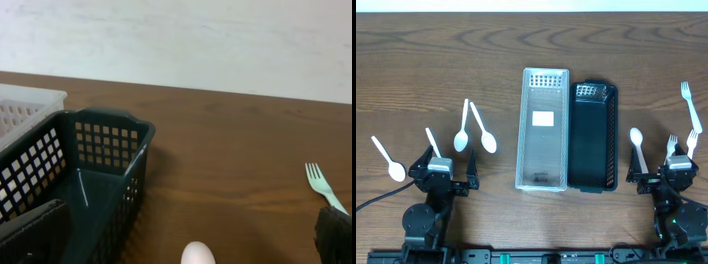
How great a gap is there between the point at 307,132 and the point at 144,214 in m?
0.337

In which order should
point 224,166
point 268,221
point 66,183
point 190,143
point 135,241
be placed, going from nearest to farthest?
point 135,241 < point 268,221 < point 66,183 < point 224,166 < point 190,143

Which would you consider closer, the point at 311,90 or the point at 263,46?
the point at 263,46

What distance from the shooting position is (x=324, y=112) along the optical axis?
21.57 inches

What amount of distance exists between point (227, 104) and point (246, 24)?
16.5 cm

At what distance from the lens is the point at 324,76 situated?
55.0 centimetres

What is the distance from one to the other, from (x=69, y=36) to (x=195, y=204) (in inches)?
18.19

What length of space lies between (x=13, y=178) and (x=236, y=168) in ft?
0.899

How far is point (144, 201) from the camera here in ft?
1.057

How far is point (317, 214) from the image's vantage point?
1.020 ft

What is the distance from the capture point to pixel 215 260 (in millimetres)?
259

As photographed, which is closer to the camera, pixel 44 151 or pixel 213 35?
pixel 44 151

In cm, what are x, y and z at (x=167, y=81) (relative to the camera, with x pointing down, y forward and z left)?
(-11.7, 60.3, 1.8)

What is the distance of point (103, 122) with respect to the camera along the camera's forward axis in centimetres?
32.6

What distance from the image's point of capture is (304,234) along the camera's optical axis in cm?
28.6

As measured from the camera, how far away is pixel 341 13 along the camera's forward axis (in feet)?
1.568

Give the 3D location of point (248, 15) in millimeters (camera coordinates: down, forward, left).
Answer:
(-227, 496, -141)

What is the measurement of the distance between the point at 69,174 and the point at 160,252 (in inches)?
6.46

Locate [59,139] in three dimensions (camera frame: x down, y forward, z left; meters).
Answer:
(0.009, 0.328, 0.141)

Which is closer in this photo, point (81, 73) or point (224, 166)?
point (224, 166)

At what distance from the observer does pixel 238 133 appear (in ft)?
1.516

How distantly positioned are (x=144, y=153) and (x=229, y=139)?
20.7cm

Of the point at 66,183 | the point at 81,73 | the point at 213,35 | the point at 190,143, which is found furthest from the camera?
the point at 81,73
